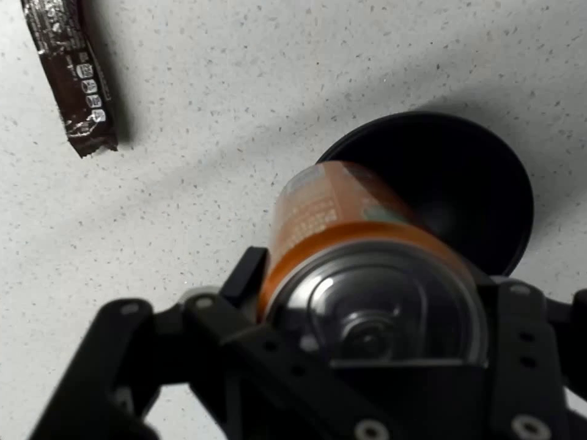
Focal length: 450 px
Query: Give the 3D distance separating the point at <522, 382> and the point at <339, 326>.
Result: 41 millimeters
Query: Give the 3D distance separating the point at <72, 270> and the point at <47, 92>.
Result: 127 millimeters
Query: Give the 3D distance separating the point at <246, 193> and the point at <200, 57>.
Result: 89 millimeters
